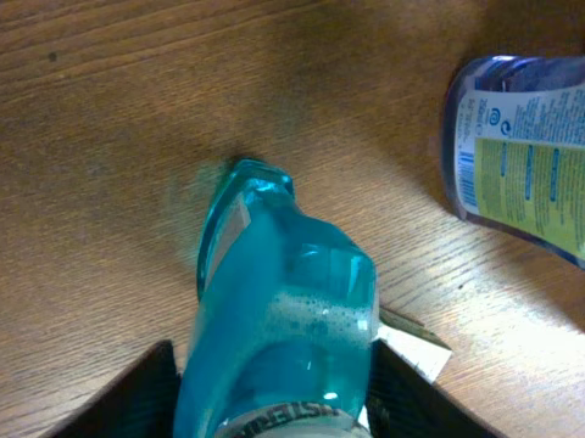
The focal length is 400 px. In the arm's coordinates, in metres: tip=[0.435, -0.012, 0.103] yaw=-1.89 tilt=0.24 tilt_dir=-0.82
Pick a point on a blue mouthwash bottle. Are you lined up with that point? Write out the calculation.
Blue mouthwash bottle: at (277, 371)
Going straight down, the gripper lands at: (247, 230)
Error right in the picture: about 0.000 m
Error up in the picture: about 0.010 m, ignoring height (the point only appears below the landing spot because of the viewpoint)
Picture right, in the arm's axes = (cos(yaw), sin(yaw)) = (cos(-1.89), sin(-1.89)) = (-0.314, -0.949)
Picture up, in the arm's axes = (-sin(yaw), cos(yaw)) = (0.949, -0.314)
Move = error right * picture right + error up * picture up = 0.000 * (-0.314, -0.949) + 0.010 * (0.949, -0.314) = (0.009, -0.003) m
Target = tip + move = (0.435, -0.012) + (0.009, -0.003) = (0.444, -0.015) m
Length of the move = sqrt(0.009^2 + (-0.003)^2) = 0.009 m
Lined up (within 0.02 m)? 0.009 < 0.02, so yes
